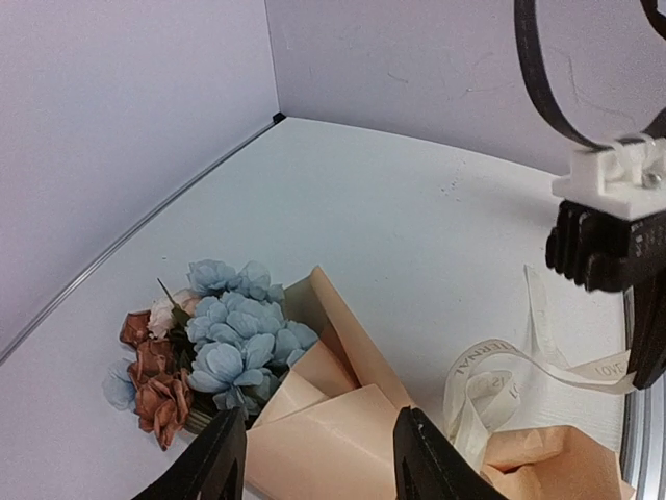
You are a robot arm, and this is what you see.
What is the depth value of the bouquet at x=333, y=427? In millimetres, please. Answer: 199 mm.
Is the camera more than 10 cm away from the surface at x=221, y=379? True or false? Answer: True.
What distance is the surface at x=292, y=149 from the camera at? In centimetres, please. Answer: 67.2 cm.
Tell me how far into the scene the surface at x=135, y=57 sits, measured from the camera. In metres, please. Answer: 0.456 m.
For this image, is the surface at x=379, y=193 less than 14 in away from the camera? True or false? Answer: False.
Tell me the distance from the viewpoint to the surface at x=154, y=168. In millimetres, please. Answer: 572 mm.
